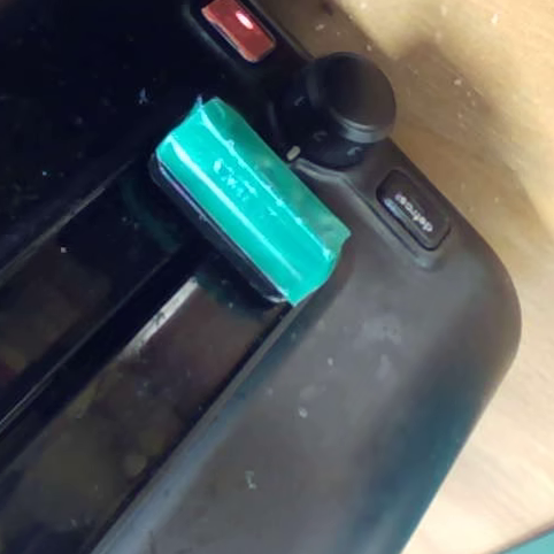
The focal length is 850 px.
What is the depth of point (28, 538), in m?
0.18
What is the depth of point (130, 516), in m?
0.19
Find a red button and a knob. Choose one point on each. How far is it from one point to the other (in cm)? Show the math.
Red button: at (245, 37), depth ≈ 26.9 cm
Knob: at (337, 112), depth ≈ 24.9 cm
Gap in the image plane ≈ 3.7 cm
Depth gap = 26.9 - 24.9 = 2.0 cm
Distance = √(gap in the image plane² + depth gap²) = √(3.7² + 2.0²) = 4.2 cm
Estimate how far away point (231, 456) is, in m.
0.21
